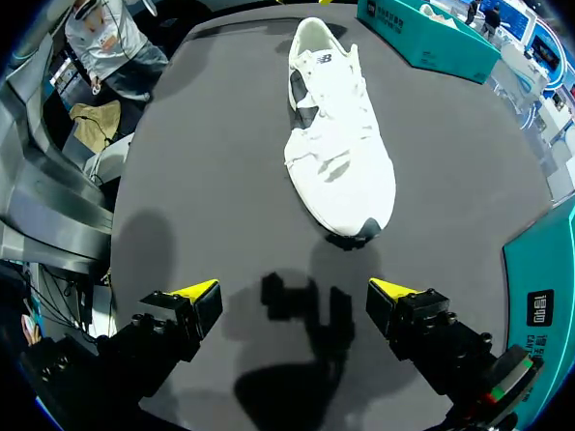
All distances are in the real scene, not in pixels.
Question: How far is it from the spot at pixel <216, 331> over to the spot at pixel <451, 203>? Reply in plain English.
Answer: Measured in 3D, the distance from the spot at pixel <216, 331> to the spot at pixel <451, 203> is 33.5 cm.

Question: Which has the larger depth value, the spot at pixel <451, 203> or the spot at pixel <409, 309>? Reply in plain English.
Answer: Comparing how far the spot at pixel <451, 203> and the spot at pixel <409, 309> are from the camera, the farther is the spot at pixel <451, 203>.

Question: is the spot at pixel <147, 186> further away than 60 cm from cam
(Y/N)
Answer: N

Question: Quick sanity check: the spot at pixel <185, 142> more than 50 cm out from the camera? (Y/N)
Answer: N

